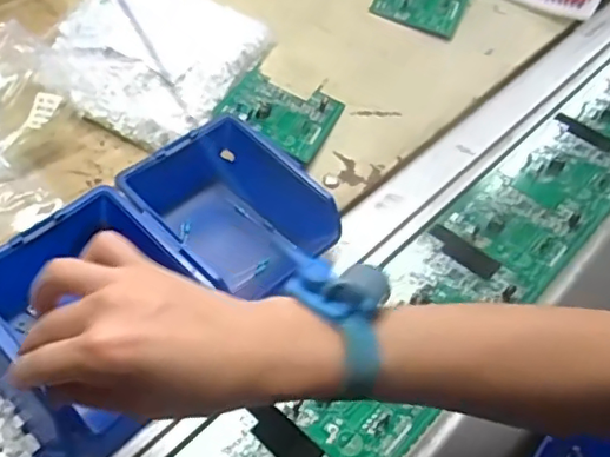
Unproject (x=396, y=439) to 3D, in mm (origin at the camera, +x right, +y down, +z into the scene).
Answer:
(55, 132, 443)

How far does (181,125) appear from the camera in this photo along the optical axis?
56.0 centimetres

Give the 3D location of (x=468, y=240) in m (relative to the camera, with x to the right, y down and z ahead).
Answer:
(0.128, 0.009, 0.567)

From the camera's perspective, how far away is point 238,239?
1.746 feet

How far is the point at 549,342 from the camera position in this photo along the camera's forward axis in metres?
0.353

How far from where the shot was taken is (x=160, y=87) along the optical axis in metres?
0.567

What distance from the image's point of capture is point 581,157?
0.648 metres

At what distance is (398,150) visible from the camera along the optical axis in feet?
2.083

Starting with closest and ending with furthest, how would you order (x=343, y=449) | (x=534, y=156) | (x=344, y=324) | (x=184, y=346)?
(x=184, y=346), (x=344, y=324), (x=343, y=449), (x=534, y=156)

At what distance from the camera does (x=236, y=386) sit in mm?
305

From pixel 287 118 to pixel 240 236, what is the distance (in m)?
0.129

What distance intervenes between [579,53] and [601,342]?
1.586 ft

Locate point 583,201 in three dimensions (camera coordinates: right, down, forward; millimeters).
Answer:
(234, -24, 613)

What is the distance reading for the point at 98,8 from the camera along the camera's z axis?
617mm

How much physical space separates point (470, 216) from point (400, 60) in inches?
9.11

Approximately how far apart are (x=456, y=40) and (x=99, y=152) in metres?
0.417

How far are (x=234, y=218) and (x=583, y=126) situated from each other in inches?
14.21

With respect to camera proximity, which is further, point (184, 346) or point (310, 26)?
point (310, 26)

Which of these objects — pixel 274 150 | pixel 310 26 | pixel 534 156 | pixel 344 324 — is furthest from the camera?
pixel 310 26

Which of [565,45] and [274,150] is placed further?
[565,45]

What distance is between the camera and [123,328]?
0.292 metres

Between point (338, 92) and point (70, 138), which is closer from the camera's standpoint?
point (70, 138)

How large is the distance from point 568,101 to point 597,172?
0.111 m
